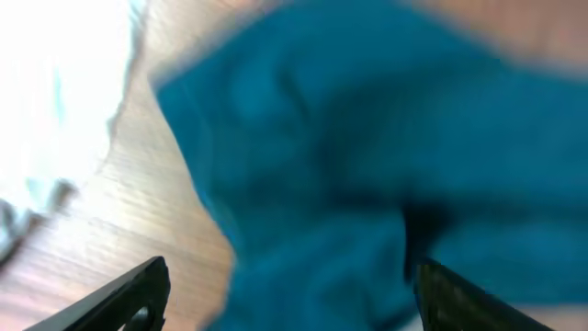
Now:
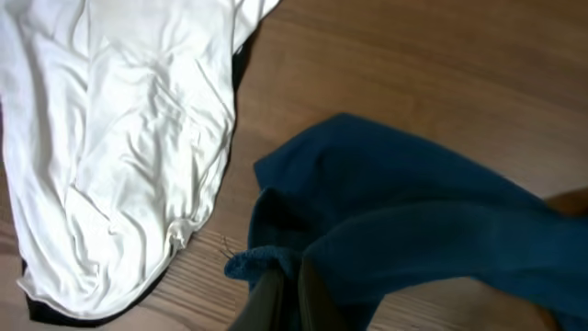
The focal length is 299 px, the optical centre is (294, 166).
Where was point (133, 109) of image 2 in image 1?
out of view
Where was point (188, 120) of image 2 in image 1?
out of view
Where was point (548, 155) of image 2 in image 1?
out of view
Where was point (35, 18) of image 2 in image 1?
out of view
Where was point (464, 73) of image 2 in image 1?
out of view
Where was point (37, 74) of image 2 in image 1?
out of view
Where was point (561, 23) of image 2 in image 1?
out of view
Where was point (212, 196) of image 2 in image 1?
[106, 119]
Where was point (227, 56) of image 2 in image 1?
out of view
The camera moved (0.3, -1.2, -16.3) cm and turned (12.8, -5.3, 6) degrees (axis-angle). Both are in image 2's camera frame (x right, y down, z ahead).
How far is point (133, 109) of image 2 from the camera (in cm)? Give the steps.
Match in image 1: out of view, so can't triangulate
Estimated depth: about 30.0 cm
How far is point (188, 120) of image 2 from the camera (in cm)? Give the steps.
Match in image 1: out of view, so can't triangulate
Estimated depth: about 32.2 cm
